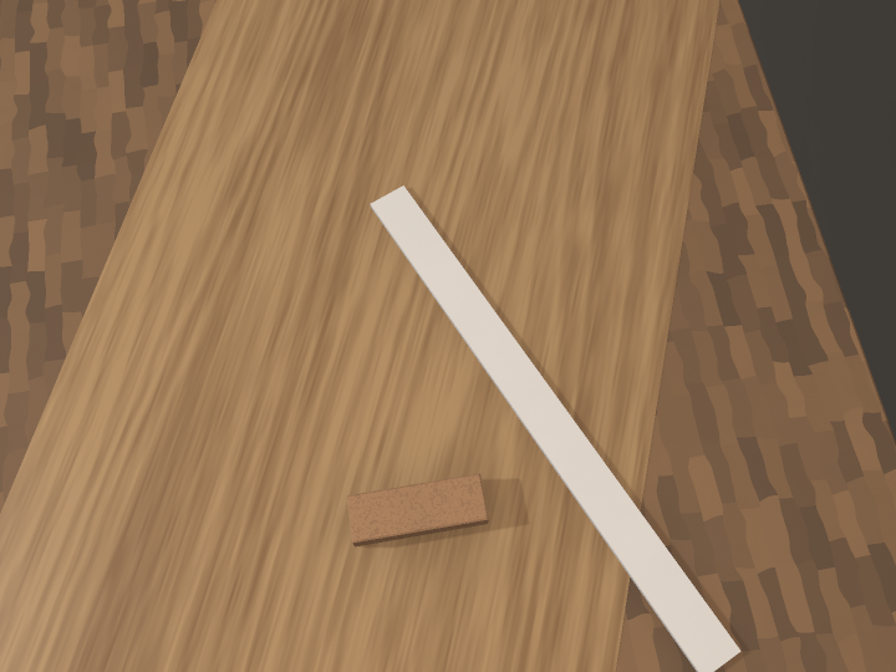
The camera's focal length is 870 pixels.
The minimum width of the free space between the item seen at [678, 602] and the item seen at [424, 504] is 3.3 cm.
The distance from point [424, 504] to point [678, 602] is 12.2 cm.
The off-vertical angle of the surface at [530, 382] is 90°.
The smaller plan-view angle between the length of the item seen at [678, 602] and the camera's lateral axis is 57°.
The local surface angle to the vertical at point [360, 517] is 90°.
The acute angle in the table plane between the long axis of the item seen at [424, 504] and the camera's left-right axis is 10°.
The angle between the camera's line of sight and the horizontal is 69°.
